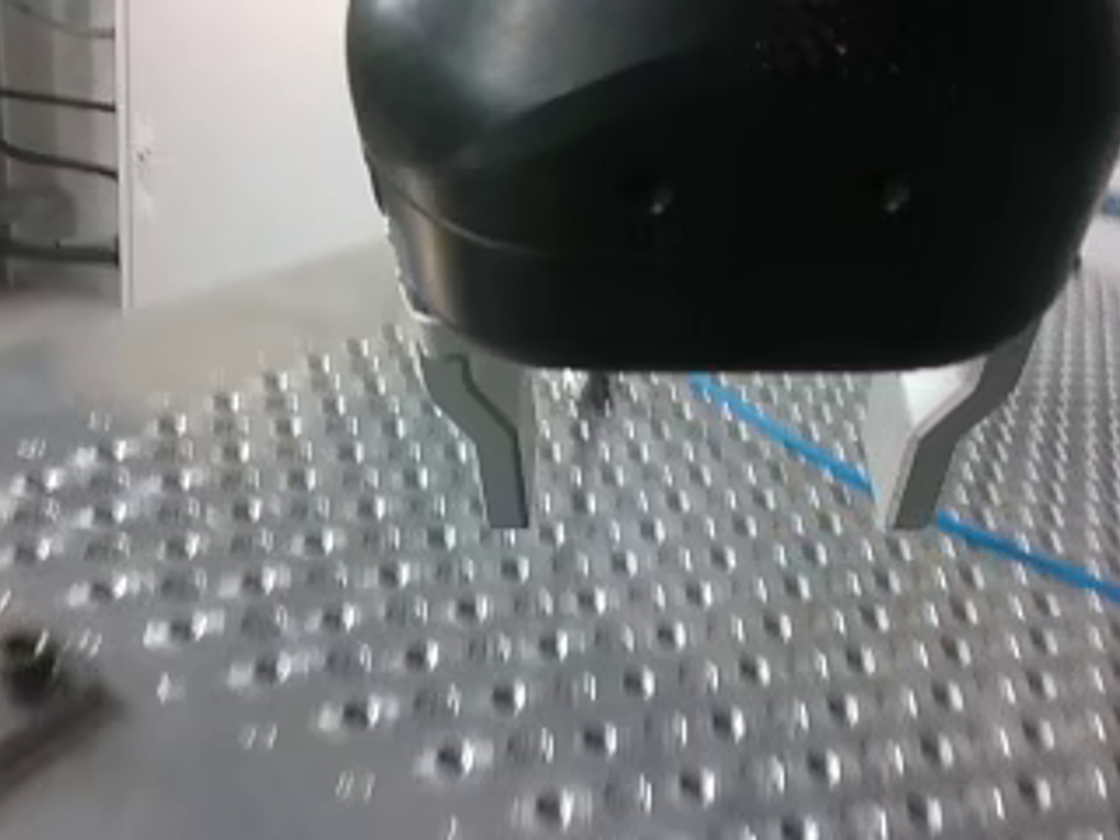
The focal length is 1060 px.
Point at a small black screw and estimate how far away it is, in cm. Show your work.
Pixel: (26, 652)
Opposite edges: (24, 631), (24, 701)
Apparent size = 701 − 631 = 70 px
True size ≈ 1.2 cm
Depth = focal length × true size / apparent size = 1060 × 1.2 / 70 = 18.2 cm
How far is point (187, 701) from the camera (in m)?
0.189
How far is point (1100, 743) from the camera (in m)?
0.236
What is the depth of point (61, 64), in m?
1.822
